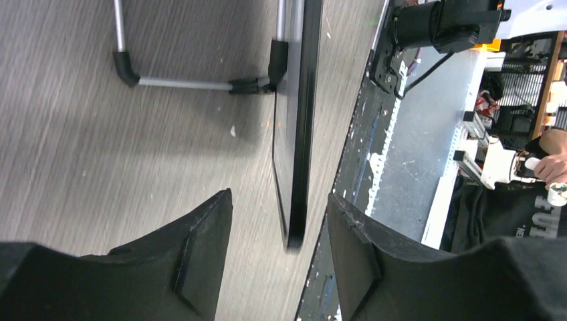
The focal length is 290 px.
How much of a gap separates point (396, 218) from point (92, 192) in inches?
21.52

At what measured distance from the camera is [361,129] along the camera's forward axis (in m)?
0.453

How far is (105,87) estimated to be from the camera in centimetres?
20.8

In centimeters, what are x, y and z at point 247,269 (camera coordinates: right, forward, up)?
(-4.2, 33.5, -12.5)

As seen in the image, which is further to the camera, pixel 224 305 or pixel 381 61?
pixel 381 61

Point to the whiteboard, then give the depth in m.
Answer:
[298, 134], 0.101 m

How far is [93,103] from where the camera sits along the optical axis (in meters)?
0.205

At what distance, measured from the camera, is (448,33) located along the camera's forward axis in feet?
1.272

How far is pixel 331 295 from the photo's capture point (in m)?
0.470

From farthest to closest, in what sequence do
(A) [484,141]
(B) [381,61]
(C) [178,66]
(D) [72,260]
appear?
1. (A) [484,141]
2. (B) [381,61]
3. (C) [178,66]
4. (D) [72,260]

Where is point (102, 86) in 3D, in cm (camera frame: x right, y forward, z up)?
(-13.0, 20.7, 5.5)

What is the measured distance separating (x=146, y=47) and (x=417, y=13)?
0.387m

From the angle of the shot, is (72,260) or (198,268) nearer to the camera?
(72,260)

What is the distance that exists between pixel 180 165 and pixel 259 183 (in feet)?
0.317

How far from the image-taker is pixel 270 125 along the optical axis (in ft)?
1.061

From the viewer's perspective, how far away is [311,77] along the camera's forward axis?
0.317 feet

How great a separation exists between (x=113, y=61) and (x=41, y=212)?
0.116m

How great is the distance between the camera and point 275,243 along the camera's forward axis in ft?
1.187
